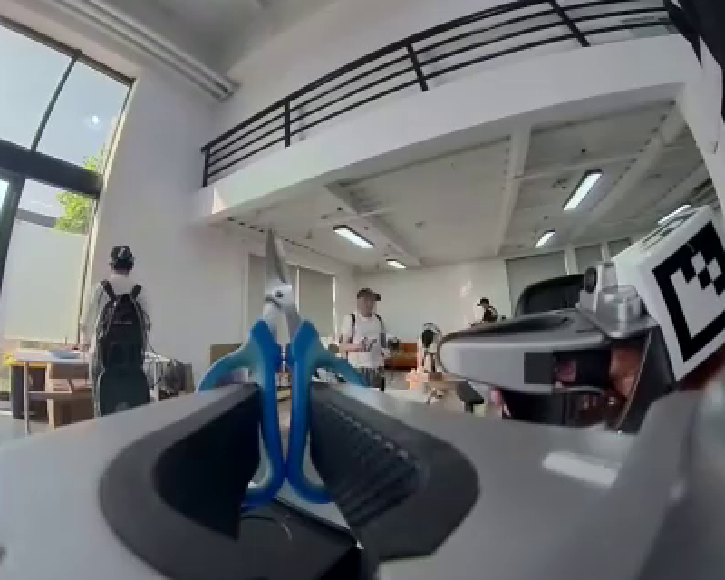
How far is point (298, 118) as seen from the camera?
104.67 inches

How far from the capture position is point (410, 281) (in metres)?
6.602

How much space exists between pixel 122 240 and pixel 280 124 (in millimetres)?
2348

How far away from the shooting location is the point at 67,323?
1820mm

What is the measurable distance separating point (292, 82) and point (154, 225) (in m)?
2.577

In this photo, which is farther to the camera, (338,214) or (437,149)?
(338,214)

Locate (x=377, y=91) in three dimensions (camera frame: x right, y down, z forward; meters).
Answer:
(0.256, -1.955, 2.368)

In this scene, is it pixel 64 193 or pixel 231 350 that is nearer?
pixel 64 193

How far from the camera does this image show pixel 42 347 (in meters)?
1.550

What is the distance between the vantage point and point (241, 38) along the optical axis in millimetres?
2951

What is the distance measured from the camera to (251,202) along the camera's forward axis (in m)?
2.716

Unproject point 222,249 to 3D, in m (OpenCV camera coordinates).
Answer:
(-2.053, -0.581, 3.626)

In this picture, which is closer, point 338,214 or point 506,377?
point 506,377

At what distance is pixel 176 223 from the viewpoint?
2910 millimetres

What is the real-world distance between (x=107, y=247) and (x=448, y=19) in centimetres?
440.5

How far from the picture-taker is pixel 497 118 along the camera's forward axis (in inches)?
70.32

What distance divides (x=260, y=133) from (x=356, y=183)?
1.398 m
